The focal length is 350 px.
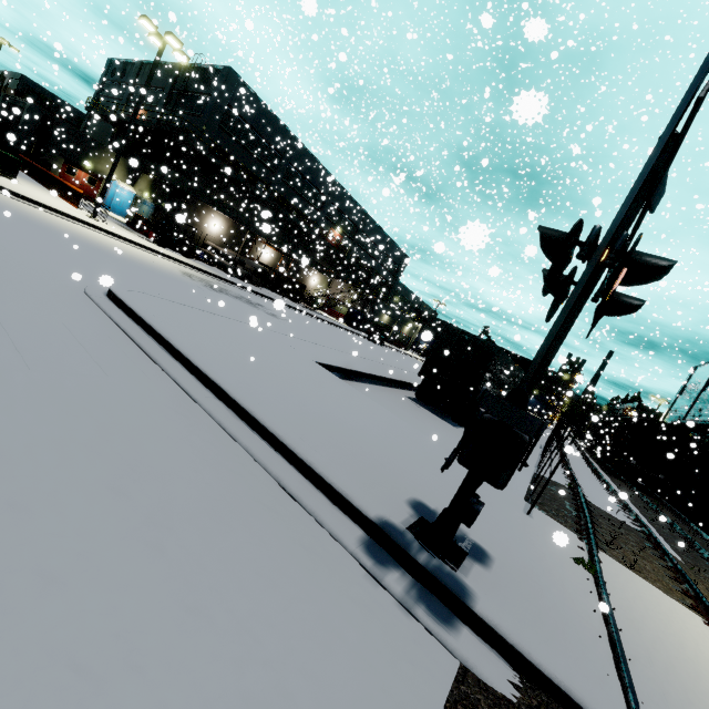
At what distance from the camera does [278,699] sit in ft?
7.07

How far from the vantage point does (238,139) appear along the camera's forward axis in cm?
3200

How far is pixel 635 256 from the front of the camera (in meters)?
3.01

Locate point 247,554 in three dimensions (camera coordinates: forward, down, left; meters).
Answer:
(3.07, 1.73, 0.93)

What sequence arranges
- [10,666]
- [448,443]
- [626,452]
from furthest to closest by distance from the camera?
[626,452] → [448,443] → [10,666]

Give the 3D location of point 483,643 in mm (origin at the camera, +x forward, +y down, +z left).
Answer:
(3338, 2717, -1215)

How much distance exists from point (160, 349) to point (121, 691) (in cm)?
546

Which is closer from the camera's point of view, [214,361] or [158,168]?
[214,361]

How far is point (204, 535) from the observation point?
3041 millimetres

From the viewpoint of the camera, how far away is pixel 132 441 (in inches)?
148

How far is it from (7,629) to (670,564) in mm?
12416

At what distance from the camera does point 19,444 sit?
9.80ft

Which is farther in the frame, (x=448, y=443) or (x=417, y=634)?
(x=448, y=443)

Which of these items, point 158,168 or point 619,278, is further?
point 158,168

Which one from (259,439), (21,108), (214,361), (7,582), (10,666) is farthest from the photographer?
(21,108)

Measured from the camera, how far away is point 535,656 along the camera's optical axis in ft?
10.4

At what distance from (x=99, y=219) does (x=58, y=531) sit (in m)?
23.6

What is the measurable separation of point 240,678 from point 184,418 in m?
3.20

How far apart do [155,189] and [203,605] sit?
37730 mm

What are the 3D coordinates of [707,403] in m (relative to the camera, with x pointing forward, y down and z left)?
(33.47, 4.65, -33.31)

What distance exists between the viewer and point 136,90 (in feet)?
121

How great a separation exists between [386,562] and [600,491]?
15950 mm

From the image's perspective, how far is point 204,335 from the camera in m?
8.05
